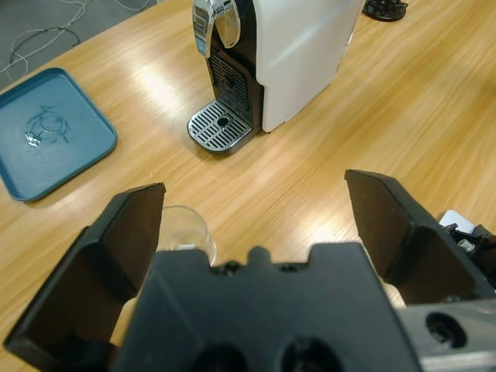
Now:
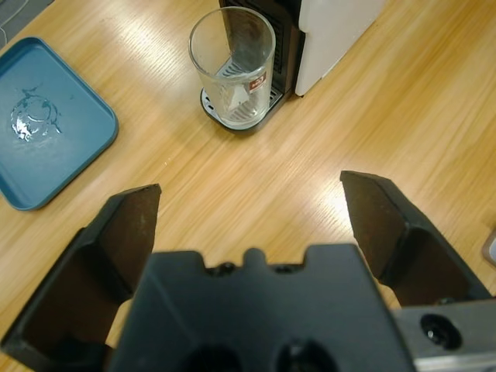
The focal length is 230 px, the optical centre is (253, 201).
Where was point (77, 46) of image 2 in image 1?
[95, 79]
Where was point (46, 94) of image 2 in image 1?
[61, 112]
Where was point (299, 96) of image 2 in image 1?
[266, 132]
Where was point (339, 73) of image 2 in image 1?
[299, 118]
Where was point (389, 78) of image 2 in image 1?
[337, 125]
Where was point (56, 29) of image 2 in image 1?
[78, 64]
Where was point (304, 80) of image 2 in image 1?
[269, 120]
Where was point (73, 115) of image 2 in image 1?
[80, 130]
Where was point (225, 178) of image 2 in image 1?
[200, 189]
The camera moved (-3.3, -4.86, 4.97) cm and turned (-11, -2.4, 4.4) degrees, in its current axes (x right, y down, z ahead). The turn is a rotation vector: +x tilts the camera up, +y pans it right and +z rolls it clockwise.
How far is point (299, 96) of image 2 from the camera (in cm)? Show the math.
Match in image 1: (266, 132)
Lens distortion: small
Without the rotation = (266, 132) rotated by (11, 2.4, -4.4) degrees = (270, 79)
Shift in x = 270 - 299 = -29 px
Pixels from centre = 270 - 253 = 17 px
Depth = (focal length · move right - pixels from centre · move ahead) / shift = (230 · (-3.3) - 17 · 4.97) / (-29) = (-759 - 84.49) / (-29) = -843.49 / (-29) = 29.1 cm
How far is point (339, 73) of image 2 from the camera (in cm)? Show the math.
Match in image 1: (299, 118)
Lens distortion: small
Without the rotation = (299, 118) rotated by (11, 2.4, -4.4) degrees = (305, 58)
Shift in x = 305 - 339 = -34 px
Pixels from centre = 305 - 253 = 52 px
Depth = (focal length · move right - pixels from centre · move ahead) / shift = (230 · (-3.3) - 52 · 4.97) / (-34) = (-759 - 258.44) / (-34) = -1017.44 / (-34) = 29.9 cm
